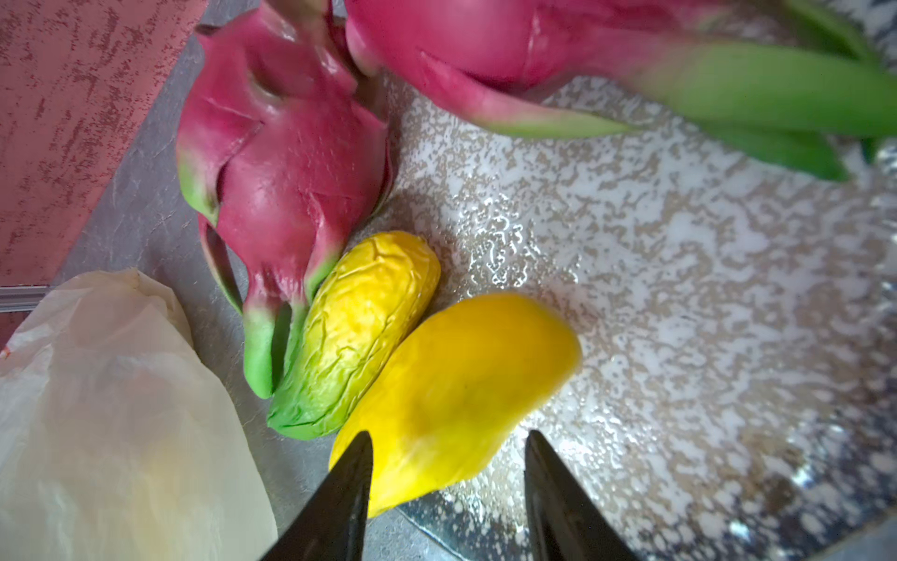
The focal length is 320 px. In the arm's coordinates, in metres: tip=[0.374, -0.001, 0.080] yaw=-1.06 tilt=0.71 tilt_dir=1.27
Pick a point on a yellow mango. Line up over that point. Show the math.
Yellow mango: pixel (460, 388)
Going straight down, the gripper lands at: (463, 436)
Offset right in the image ≈ -0.002 m
Offset up in the image ≈ 0.015 m
Image right, in the arm's axes = (cos(yaw), sin(yaw)) = (cos(-1.06), sin(-1.06)) = (0.489, -0.872)
Image up, in the arm's axes = (-sin(yaw), cos(yaw)) = (0.872, 0.489)
Move = offset right · image right + offset up · image up = -0.002 · (0.489, -0.872) + 0.015 · (0.872, 0.489) = (0.012, 0.009) m
Goal = tip + move = (0.374, -0.001) + (0.012, 0.009) = (0.386, 0.008) m
Length of the move = √(0.012² + 0.009²) = 0.015 m
Lined up before the move (within 0.02 m)? 0.015 < 0.02, so yes
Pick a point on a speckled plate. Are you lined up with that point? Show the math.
Speckled plate: pixel (680, 291)
Going straight down, the gripper lands at: (463, 436)
Offset right in the image ≈ 0.064 m
Offset up in the image ≈ 0.047 m
Image right, in the arm's axes = (cos(yaw), sin(yaw)) = (cos(-1.06), sin(-1.06)) = (0.489, -0.872)
Image up, in the arm's axes = (-sin(yaw), cos(yaw)) = (0.872, 0.489)
Move = offset right · image right + offset up · image up = 0.064 · (0.489, -0.872) + 0.047 · (0.872, 0.489) = (0.072, -0.033) m
Goal = tip + move = (0.374, -0.001) + (0.072, -0.033) = (0.446, -0.034) m
Length of the move = √(0.072² + (-0.033)²) = 0.079 m
Lined up (within 0.02 m)? 0.079 ≥ 0.02, so no
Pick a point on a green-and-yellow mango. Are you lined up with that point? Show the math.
Green-and-yellow mango: pixel (354, 335)
Going straight down, the gripper lands at: (463, 436)
Offset right in the image ≈ -0.055 m
Offset up in the image ≈ 0.026 m
Image right, in the arm's axes = (cos(yaw), sin(yaw)) = (cos(-1.06), sin(-1.06)) = (0.489, -0.872)
Image up, in the arm's axes = (-sin(yaw), cos(yaw)) = (0.872, 0.489)
Move = offset right · image right + offset up · image up = -0.055 · (0.489, -0.872) + 0.026 · (0.872, 0.489) = (-0.004, 0.061) m
Goal = tip + move = (0.374, -0.001) + (-0.004, 0.061) = (0.370, 0.060) m
Length of the move = √((-0.004)² + 0.061²) = 0.061 m
Lined up (within 0.02 m)? 0.061 ≥ 0.02, so no
